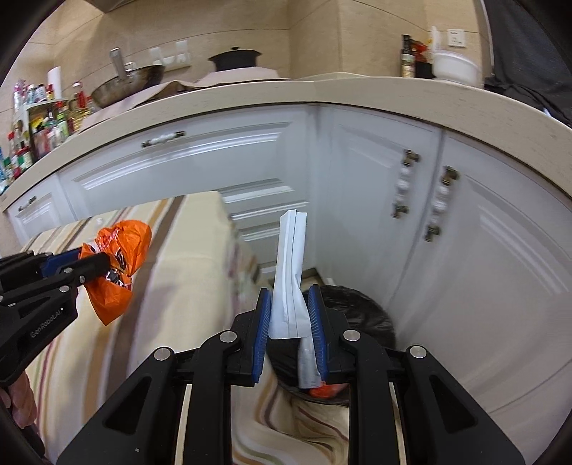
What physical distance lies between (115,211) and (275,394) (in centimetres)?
51.2

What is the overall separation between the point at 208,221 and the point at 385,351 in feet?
1.023

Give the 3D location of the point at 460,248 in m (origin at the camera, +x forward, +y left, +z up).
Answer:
(0.241, -0.244, -0.012)

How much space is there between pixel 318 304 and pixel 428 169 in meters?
0.286

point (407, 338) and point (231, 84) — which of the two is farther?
point (231, 84)

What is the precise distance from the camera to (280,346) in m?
0.426

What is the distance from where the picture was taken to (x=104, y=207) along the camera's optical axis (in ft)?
1.546

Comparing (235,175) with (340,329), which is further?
(235,175)

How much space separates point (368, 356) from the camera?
0.208 ft

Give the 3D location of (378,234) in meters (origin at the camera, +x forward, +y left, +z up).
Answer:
(0.436, -0.187, 0.011)

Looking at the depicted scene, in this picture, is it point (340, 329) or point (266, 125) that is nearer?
point (340, 329)

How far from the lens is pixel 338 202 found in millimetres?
587

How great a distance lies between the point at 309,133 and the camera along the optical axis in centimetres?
56.8

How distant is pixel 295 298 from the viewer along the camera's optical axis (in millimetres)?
119

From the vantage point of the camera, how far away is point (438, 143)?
0.761ft

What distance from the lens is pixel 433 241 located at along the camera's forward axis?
0.292 m

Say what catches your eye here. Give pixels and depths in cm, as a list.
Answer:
- white wrapper [290,272]: 12.9 cm
- bin [372,314]: 44.8 cm

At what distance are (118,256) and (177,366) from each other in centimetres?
12.4
